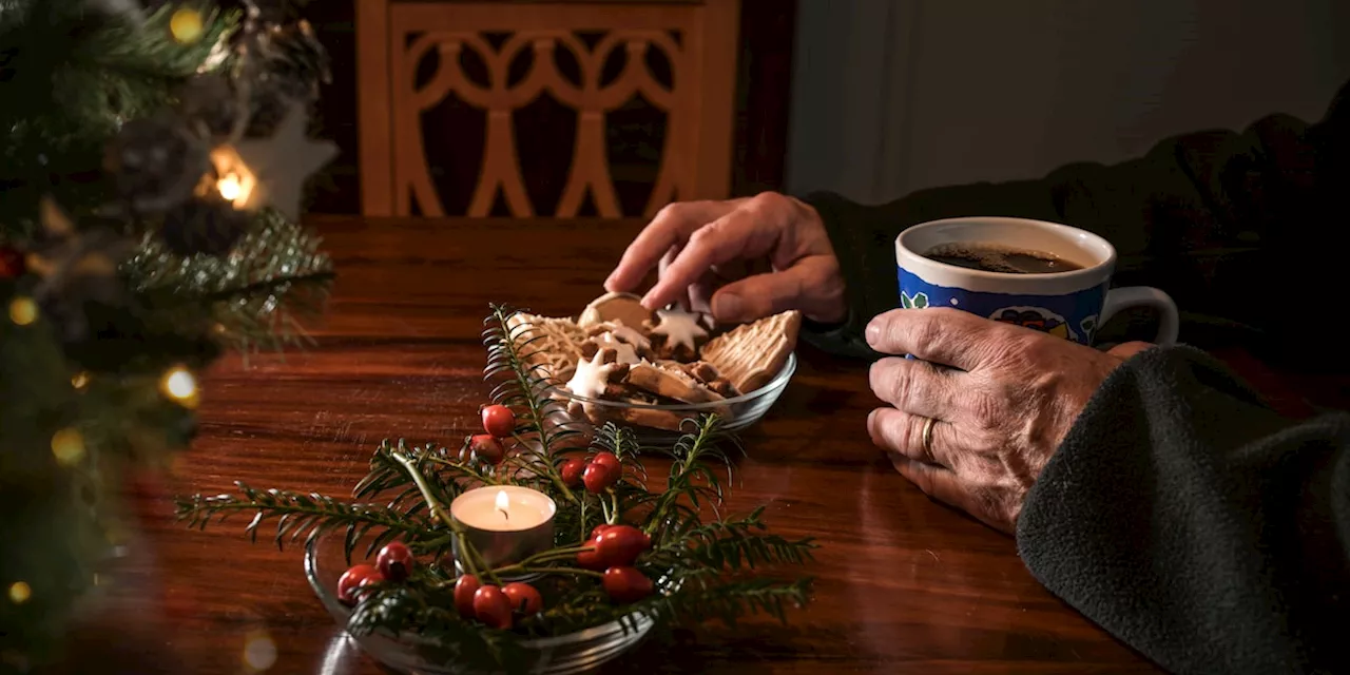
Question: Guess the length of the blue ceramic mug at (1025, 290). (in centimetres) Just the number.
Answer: 12.9

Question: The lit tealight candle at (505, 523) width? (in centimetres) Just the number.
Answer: 3.9

